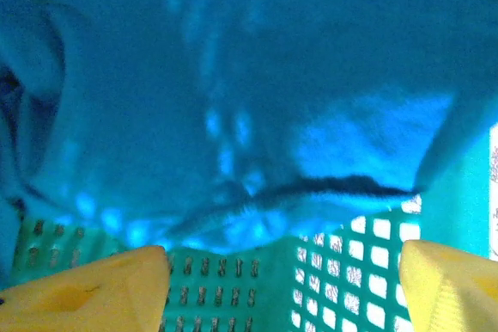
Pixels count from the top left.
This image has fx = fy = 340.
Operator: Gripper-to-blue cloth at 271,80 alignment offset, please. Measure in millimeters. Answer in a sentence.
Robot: Move 4 millimeters left and 34 millimeters up to align with the blue cloth at 271,80.
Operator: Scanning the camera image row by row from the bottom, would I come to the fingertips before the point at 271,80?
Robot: Yes.
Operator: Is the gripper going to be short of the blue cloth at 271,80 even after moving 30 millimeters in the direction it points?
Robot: Yes
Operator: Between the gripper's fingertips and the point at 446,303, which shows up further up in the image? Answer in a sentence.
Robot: In the image, the gripper's fingertips appear further up.
